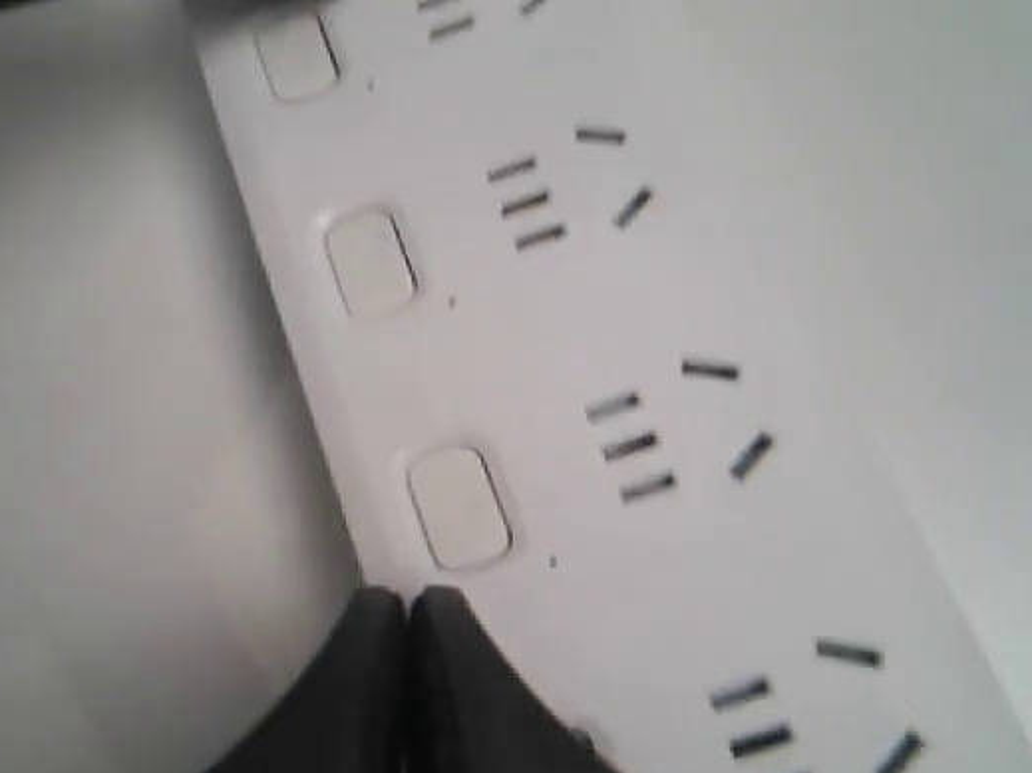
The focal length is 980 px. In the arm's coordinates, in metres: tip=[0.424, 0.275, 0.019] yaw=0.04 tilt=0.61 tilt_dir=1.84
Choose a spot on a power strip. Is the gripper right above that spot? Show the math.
Power strip: pixel (587, 426)
Going straight down, the gripper lands at: (436, 702)
Error right in the picture ≈ 0.024 m
Error up in the picture ≈ 0.039 m
Picture right, in the arm's axes = (cos(yaw), sin(yaw)) = (cos(0.04), sin(0.04)) = (0.999, 0.040)
Picture up, in the arm's axes = (-sin(yaw), cos(yaw)) = (-0.040, 0.999)
Move = error right · picture right + error up · picture up = 0.024 · (0.999, 0.040) + 0.039 · (-0.040, 0.999) = (0.022, 0.040) m
New position = tip + move = (0.424, 0.275) + (0.022, 0.040) = (0.446, 0.315) m
Length of the move = √(0.022² + 0.040²) = 0.046 m
Lined up (within 0.02 m)? 0.046 ≥ 0.02, so no
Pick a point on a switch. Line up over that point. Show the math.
Switch: pixel (450, 485)
Going straight down, the gripper lands at: (436, 702)
Error right in the picture ≈ 0.004 m
Error up in the picture ≈ 0.031 m
Picture right, in the arm's axes = (cos(yaw), sin(yaw)) = (cos(0.04), sin(0.04)) = (0.999, 0.040)
Picture up, in the arm's axes = (-sin(yaw), cos(yaw)) = (-0.040, 0.999)
Move = error right · picture right + error up · picture up = 0.004 · (0.999, 0.040) + 0.031 · (-0.040, 0.999) = (0.003, 0.031) m
New position = tip + move = (0.424, 0.275) + (0.003, 0.031) = (0.427, 0.306) m
Length of the move = √(0.003² + 0.031²) = 0.031 m
Already lined up (within 0.02 m)? 0.031 ≥ 0.02, so no
